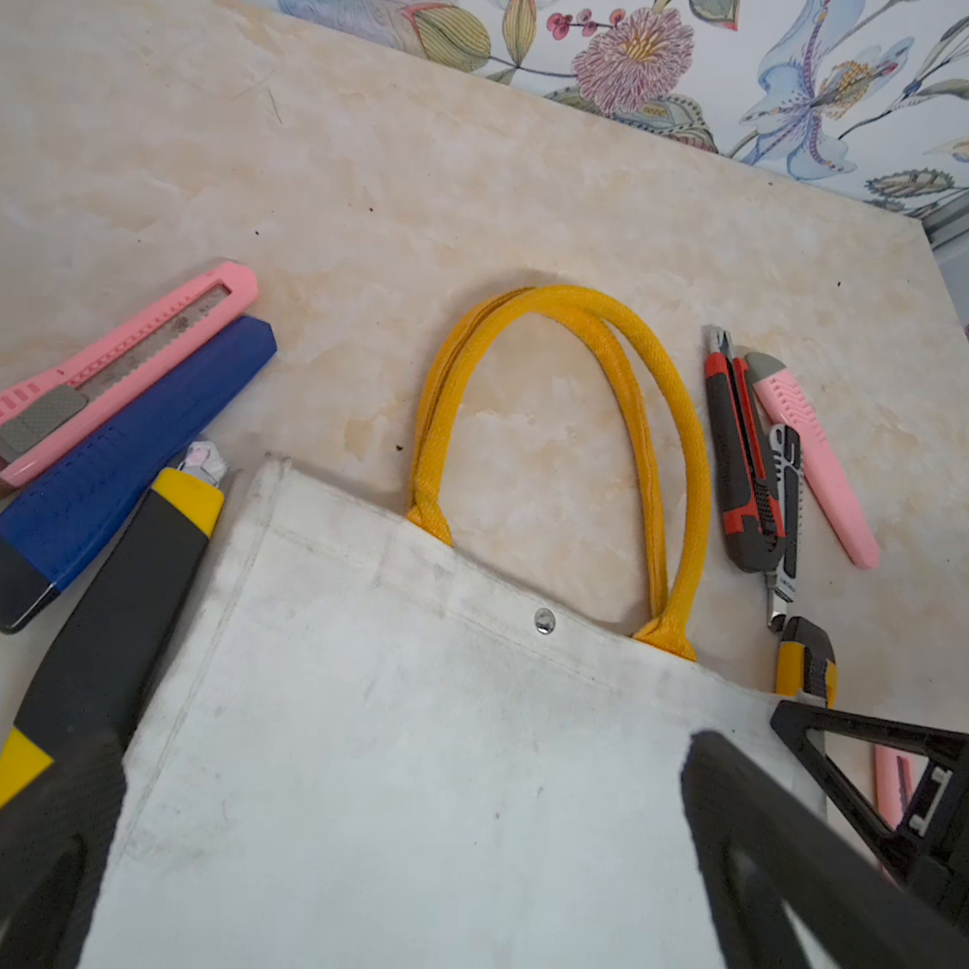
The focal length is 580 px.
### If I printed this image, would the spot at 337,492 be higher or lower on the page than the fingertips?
The spot at 337,492 is higher in the image.

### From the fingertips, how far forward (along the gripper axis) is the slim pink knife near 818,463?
Still 28.9 centimeters.

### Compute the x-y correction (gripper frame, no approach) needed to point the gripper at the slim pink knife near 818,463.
Move the gripper 28.7 centimeters to the right and 10.6 centimeters down.

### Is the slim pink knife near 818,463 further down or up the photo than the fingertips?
The slim pink knife near 818,463 is further up in the photo.

